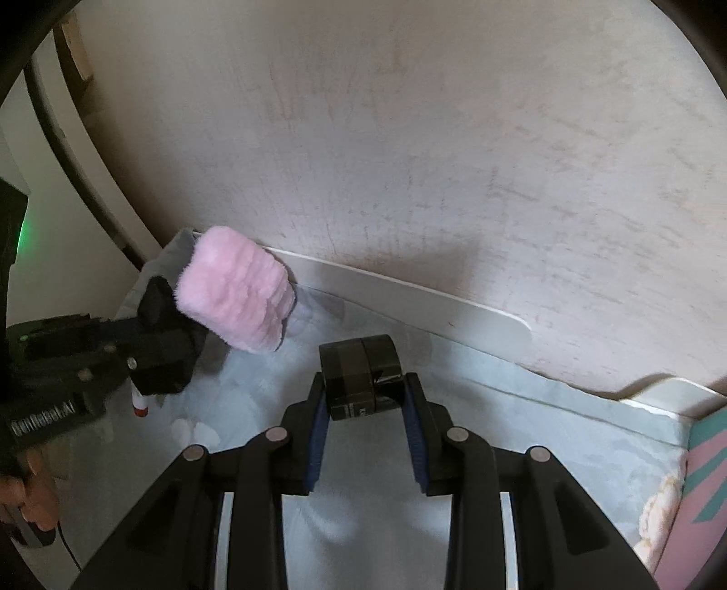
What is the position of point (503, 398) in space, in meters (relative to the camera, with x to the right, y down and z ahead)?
(0.090, 0.061, 0.159)

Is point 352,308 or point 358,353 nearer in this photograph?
point 358,353

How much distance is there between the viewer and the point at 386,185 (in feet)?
0.401

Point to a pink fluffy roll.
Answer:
[236, 295]

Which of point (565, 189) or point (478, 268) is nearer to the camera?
point (565, 189)

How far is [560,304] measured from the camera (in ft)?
0.423

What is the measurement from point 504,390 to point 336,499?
0.126 metres

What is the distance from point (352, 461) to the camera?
0.150 metres

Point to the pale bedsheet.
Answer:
[523,422]

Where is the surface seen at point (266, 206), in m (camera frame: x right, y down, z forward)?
(-0.065, -0.065, 0.167)

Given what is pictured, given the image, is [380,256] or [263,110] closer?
[263,110]

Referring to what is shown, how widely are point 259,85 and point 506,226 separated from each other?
13.4cm

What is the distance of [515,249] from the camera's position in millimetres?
119

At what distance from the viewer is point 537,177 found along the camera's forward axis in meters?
0.087

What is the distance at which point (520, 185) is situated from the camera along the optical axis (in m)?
0.094

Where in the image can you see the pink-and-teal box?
[709, 463]

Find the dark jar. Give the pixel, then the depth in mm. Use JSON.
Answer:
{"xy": [361, 377], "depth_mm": 112}

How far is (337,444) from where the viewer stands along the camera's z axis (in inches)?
6.18

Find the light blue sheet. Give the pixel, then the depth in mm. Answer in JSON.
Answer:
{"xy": [545, 431], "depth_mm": 141}

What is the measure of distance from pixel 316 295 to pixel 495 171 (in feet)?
0.530

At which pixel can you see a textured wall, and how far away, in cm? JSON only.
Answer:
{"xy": [409, 159], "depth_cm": 10.6}

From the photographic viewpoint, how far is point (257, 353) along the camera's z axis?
0.641ft

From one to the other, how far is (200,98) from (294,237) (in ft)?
0.376
